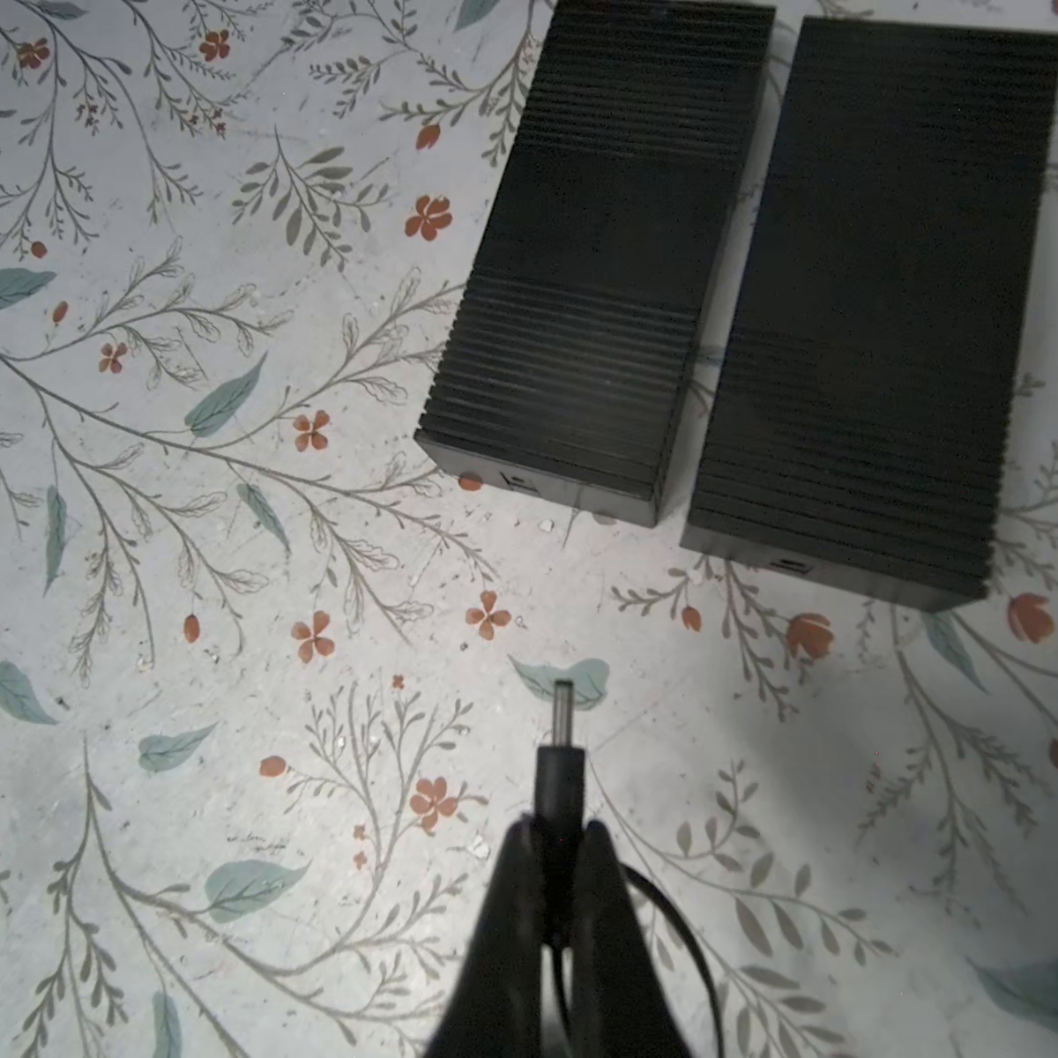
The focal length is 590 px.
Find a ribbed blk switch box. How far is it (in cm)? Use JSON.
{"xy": [564, 368], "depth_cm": 15.5}
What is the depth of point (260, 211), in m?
0.22
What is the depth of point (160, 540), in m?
0.20
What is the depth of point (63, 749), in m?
0.19
